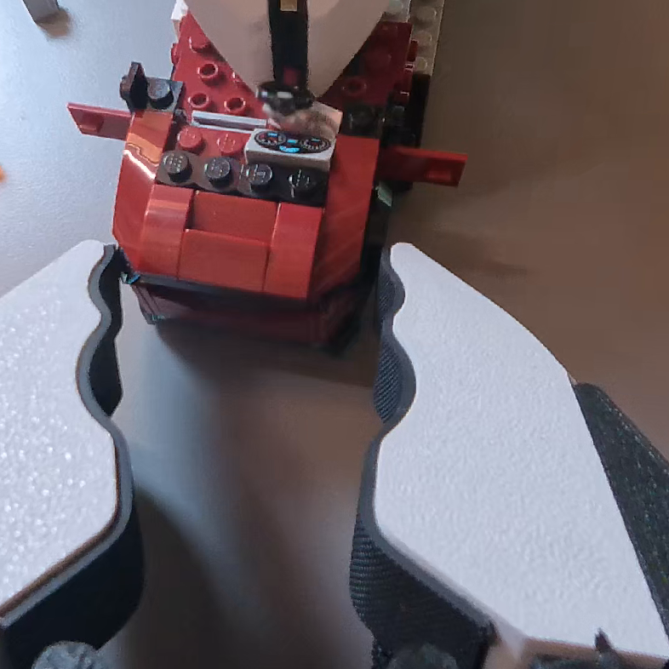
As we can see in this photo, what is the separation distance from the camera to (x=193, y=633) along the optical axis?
135 millimetres

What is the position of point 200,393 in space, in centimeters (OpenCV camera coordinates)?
(-3.1, 1.3, 15.1)

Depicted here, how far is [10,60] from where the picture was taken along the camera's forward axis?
17.9cm

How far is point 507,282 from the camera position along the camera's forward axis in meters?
0.161

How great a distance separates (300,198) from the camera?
0.408 ft

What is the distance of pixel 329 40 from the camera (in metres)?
0.125

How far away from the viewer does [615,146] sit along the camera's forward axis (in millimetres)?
172

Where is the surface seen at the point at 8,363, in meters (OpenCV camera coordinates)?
(-0.045, 0.004, 0.089)

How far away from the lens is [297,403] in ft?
0.494

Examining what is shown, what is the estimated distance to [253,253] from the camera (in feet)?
0.400

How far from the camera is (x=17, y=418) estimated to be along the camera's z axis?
0.081m
